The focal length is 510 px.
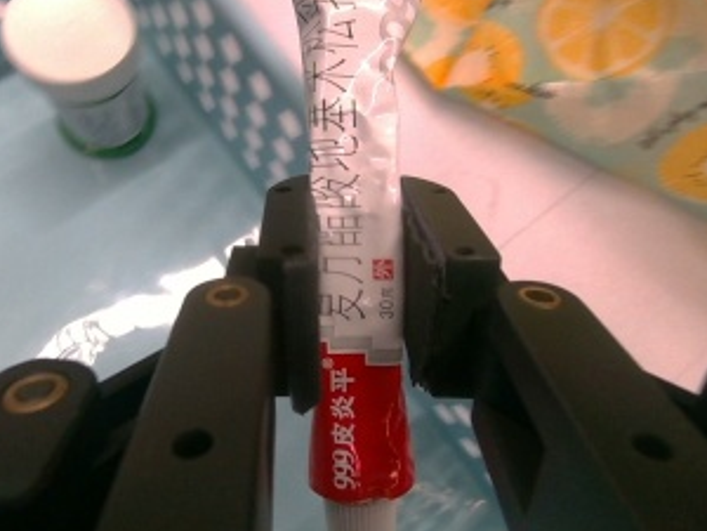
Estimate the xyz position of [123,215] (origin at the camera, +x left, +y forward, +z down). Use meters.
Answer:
(0.092, 0.199, -0.020)

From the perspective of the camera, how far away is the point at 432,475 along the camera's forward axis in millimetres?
200

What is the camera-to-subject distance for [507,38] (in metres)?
0.220

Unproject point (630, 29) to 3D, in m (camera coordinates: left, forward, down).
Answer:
(-0.108, 0.207, -0.092)

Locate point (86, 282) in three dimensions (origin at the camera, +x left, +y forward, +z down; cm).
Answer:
(10.4, 19.1, 0.6)

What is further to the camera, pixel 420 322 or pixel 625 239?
pixel 625 239

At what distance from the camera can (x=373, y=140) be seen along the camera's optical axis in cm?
9.2

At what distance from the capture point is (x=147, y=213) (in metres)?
0.201

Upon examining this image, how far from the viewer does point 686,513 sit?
0.047 meters

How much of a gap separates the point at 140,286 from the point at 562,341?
0.167 m

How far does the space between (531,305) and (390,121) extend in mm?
40

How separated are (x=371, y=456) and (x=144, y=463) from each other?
0.160 feet

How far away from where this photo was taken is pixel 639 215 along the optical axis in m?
0.249

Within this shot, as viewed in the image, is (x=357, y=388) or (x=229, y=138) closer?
(x=357, y=388)

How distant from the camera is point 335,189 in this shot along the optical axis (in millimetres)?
94

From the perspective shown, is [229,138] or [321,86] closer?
[321,86]

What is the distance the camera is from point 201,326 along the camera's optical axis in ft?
0.228

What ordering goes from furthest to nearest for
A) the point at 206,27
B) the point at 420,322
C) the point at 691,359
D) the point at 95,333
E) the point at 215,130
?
the point at 691,359, the point at 215,130, the point at 95,333, the point at 206,27, the point at 420,322

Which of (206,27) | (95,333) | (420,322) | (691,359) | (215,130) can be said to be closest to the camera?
(420,322)

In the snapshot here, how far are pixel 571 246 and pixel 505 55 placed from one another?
0.089m

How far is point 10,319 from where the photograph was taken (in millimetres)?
183

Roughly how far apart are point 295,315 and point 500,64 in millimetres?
182

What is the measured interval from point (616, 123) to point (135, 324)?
0.212 m
